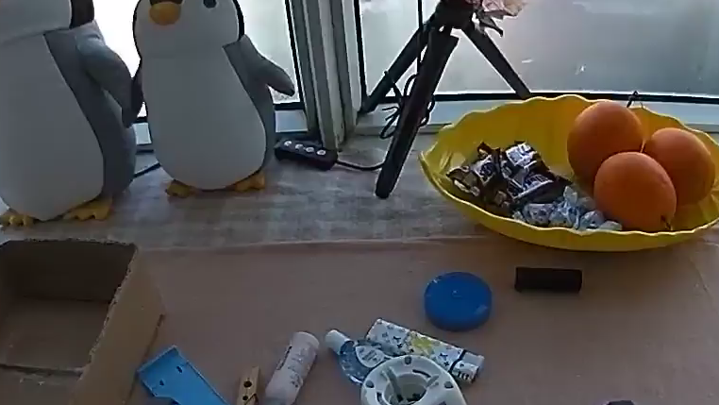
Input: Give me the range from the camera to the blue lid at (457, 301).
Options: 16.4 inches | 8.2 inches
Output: 16.4 inches
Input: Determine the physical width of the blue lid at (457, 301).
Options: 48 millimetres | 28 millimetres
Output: 48 millimetres
